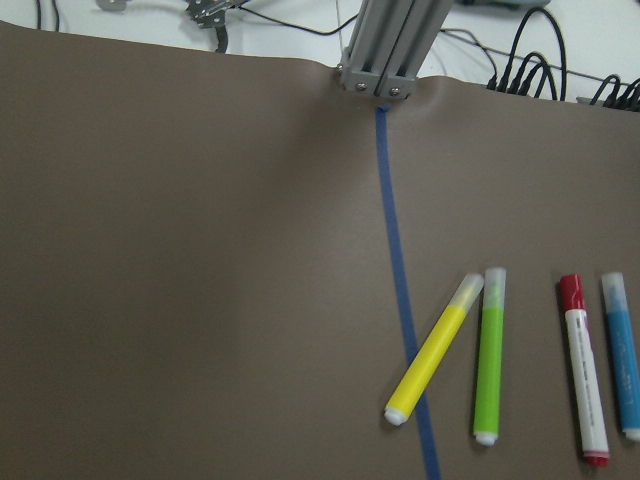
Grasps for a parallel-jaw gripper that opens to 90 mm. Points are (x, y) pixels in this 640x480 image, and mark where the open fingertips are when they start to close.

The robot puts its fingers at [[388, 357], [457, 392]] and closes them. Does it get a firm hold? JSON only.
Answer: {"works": false, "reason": "misses"}

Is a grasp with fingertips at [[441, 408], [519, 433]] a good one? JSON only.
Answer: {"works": false, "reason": "off_balance"}

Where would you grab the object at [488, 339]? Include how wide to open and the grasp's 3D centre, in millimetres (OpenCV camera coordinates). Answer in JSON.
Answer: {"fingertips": [[465, 343], [510, 357]], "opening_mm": 36, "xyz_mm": [124, 80, 342]}

